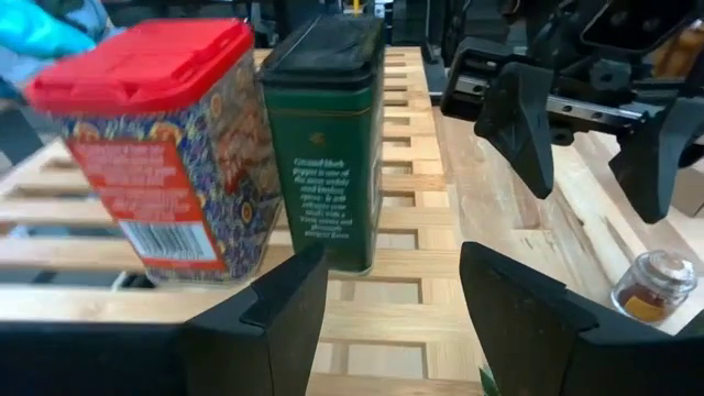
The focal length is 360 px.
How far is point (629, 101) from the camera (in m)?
0.242
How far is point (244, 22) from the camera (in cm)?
13.5
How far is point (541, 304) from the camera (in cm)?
6.7
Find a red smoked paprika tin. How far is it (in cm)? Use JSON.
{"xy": [152, 99], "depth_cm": 9.2}
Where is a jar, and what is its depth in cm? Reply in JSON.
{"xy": [653, 287], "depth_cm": 27.9}
